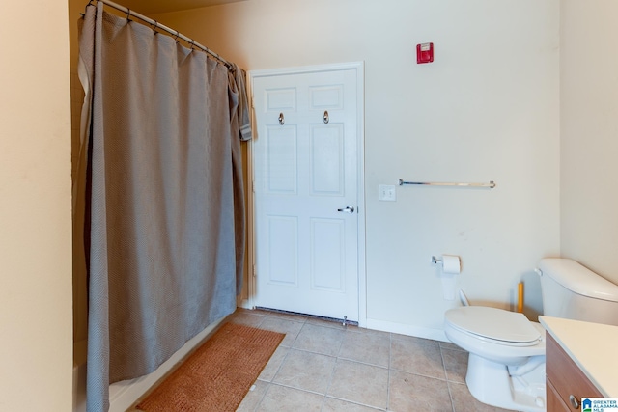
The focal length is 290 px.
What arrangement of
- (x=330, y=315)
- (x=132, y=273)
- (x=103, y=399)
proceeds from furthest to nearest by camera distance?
(x=330, y=315) > (x=132, y=273) > (x=103, y=399)

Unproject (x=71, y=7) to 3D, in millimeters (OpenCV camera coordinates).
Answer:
(-1577, -1323, 1905)

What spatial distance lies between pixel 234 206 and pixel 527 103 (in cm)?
210

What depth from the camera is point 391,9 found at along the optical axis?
2004 mm

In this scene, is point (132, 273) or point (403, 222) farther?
point (403, 222)

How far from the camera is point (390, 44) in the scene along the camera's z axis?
203 cm

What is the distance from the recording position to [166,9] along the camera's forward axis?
247 centimetres

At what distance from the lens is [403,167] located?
2066 mm

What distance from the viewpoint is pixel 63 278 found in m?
0.95

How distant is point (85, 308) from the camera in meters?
1.63

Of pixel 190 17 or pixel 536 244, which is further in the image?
pixel 190 17

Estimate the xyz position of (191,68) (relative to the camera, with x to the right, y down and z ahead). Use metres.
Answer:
(-0.72, -0.85, 1.76)

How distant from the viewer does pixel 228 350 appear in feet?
6.46

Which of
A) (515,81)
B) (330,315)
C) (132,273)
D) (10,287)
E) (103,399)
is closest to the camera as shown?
(10,287)

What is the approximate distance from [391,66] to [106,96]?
175cm

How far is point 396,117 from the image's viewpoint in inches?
80.7

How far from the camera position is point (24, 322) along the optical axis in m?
0.84

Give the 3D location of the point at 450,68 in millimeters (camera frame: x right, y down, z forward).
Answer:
(950, -927, 1924)

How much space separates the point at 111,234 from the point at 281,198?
4.12ft

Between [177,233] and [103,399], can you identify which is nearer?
[103,399]

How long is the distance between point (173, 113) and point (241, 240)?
1088mm

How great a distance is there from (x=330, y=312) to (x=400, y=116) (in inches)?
63.1

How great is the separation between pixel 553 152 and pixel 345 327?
1853mm
